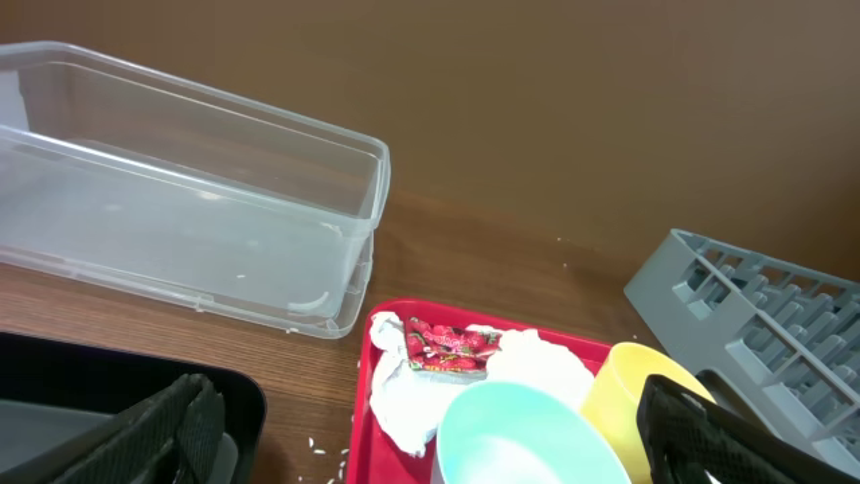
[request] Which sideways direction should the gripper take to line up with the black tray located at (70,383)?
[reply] left
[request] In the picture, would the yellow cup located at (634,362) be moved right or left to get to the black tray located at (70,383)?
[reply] left
